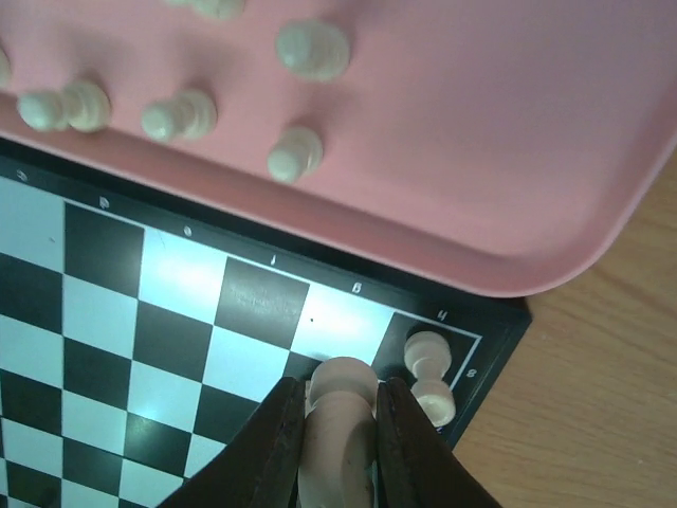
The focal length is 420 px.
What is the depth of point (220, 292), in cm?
15.6
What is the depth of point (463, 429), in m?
0.168
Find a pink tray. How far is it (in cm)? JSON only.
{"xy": [499, 132], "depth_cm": 13.3}
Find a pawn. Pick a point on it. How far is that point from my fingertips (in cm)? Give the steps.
Where the fingertips would meet: pixel (343, 400), depth ≈ 9.5 cm
Pawn: pixel (426, 348), depth ≈ 14.5 cm
Ahead = object depth - fingertip depth = 14.5 - 9.5 = 5.0 cm
Right of the fingertips ≈ 3.0 cm
Down from the fingertips ≈ -0.1 cm
Total distance = √(ahead² + right² + down²) = √(5.0² + 3.0² + (-0.1)²) = 5.8 cm
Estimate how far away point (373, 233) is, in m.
0.147
